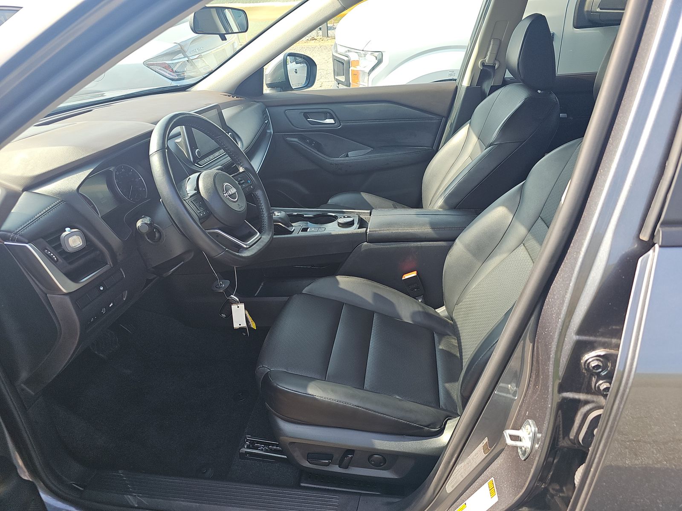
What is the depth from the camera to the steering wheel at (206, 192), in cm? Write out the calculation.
Opposite edges: (161, 119), (254, 259)
Physical span across the line of sight ≈ 38.2 cm
Span in the image = √((254 − 161)² + (259 − 119)²) = 168 px
Focal length ≈ 450 px
Depth = focal length × physical span ÷ span in the image = 450 × 38.2 ÷ 168 = 102.3 cm
